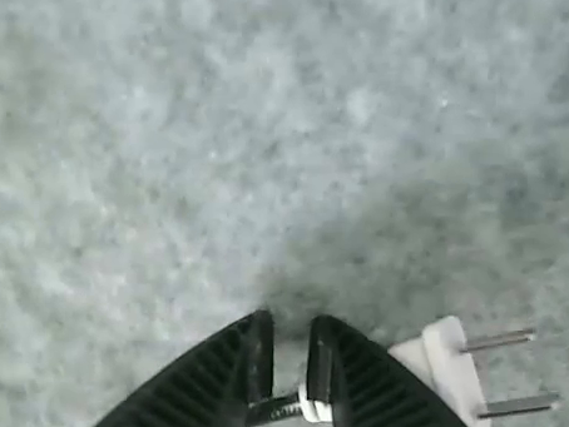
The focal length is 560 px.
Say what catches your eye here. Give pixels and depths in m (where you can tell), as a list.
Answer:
- white two-prong plug (446,365): 0.102 m
- thin black cord (281,411)

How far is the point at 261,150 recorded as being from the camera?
0.330 ft

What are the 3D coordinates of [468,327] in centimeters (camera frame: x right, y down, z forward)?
(3.8, 2.3, 11.3)

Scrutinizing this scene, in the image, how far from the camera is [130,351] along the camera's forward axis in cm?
12.7

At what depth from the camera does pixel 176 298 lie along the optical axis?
0.388 ft

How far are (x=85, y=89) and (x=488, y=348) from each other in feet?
0.30

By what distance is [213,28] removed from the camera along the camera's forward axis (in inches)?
3.63

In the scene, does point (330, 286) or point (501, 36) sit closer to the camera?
point (501, 36)

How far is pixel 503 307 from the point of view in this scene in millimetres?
110

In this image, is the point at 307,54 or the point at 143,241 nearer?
the point at 307,54

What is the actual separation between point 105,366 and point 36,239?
3.4cm

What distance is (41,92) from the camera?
10.1 cm

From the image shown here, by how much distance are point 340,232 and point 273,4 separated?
0.136ft

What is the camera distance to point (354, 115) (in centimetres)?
9.6

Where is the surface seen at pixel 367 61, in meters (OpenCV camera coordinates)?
(0.013, -0.024, 0.091)

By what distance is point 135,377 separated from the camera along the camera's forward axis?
131mm
